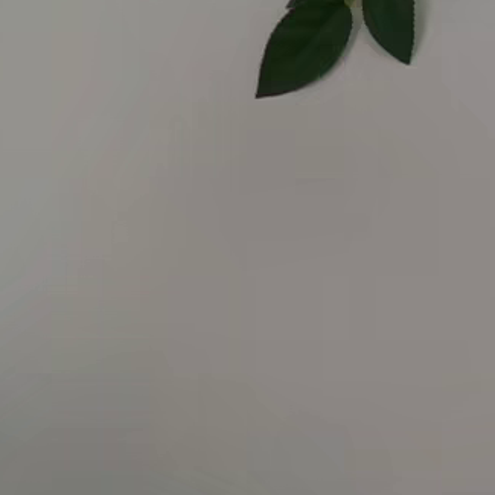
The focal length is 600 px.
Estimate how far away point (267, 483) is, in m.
0.335
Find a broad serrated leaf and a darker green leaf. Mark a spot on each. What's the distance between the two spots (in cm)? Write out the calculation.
Broad serrated leaf: pixel (387, 6), depth ≈ 34.4 cm
Darker green leaf: pixel (305, 43), depth ≈ 36.2 cm
Difference across the image ≈ 5.0 cm
Depth difference = 36.2 − 34.4 = 1.8 cm
Distance = √(difference across the image² + depth difference²) = √(5.0² + 1.8²) = 5.3 cm
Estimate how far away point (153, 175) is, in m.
0.402
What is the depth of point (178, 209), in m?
0.389
